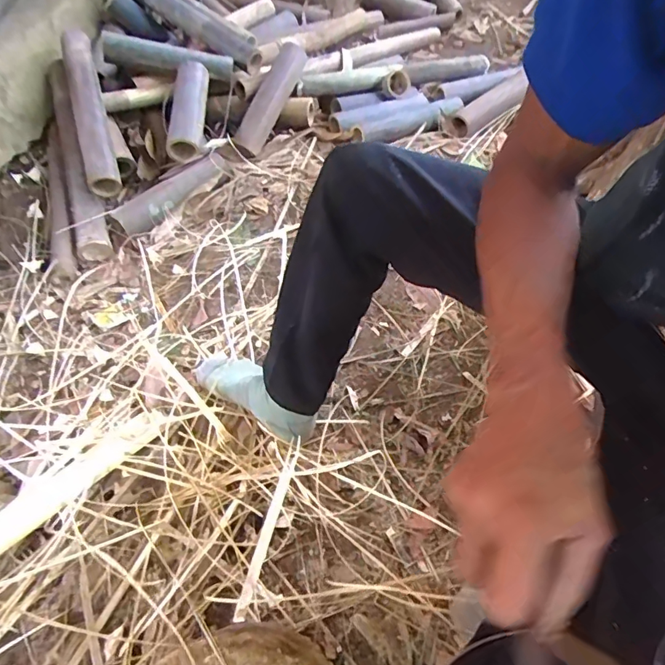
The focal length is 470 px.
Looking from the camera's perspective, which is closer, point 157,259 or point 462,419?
point 462,419

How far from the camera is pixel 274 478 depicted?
77.1cm

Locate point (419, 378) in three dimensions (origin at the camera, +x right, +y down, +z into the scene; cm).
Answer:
(16.7, 8.7, 89.6)

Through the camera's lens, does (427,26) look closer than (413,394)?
No

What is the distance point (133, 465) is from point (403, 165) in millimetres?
602

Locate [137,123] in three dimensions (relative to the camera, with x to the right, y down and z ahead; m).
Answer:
(-0.529, -0.568, 1.276)

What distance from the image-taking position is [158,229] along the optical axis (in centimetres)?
112.4

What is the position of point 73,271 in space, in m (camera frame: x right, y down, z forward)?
(-0.573, -0.135, 1.043)

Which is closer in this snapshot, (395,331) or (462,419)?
(462,419)

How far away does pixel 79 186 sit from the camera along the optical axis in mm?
1074

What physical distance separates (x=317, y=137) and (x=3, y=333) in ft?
3.00

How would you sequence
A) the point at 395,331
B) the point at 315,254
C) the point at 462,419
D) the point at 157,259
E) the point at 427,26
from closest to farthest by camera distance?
the point at 315,254
the point at 462,419
the point at 395,331
the point at 157,259
the point at 427,26

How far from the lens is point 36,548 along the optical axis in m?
0.72

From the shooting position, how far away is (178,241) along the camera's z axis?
112.3 cm

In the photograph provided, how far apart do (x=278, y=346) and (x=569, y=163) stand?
48.0cm

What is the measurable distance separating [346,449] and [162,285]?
55.4 centimetres

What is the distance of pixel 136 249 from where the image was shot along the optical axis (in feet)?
3.63

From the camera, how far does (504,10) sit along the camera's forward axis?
1924mm

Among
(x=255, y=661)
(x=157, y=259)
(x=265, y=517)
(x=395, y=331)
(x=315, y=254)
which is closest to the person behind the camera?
(x=255, y=661)

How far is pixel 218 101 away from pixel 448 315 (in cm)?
90.7

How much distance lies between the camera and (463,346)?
93.5 centimetres

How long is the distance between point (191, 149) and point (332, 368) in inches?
30.86

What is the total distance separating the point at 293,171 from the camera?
4.160ft
